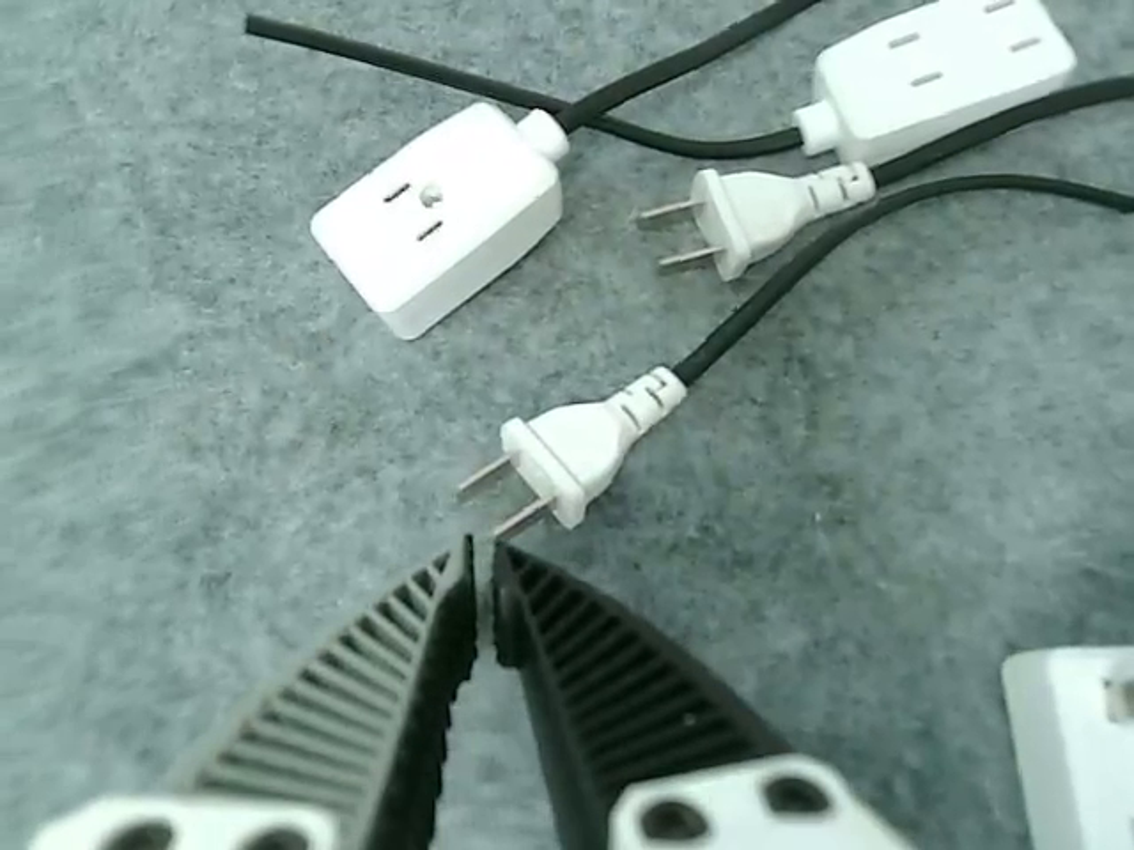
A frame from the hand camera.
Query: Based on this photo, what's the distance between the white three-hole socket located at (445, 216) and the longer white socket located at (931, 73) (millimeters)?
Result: approx. 99 mm
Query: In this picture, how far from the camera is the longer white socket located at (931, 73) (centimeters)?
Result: approx. 15.8 cm
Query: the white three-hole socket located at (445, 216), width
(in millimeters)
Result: approx. 29 mm
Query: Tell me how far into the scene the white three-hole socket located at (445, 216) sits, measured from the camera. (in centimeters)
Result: approx. 15.0 cm
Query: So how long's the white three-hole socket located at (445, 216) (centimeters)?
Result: approx. 5.0 cm
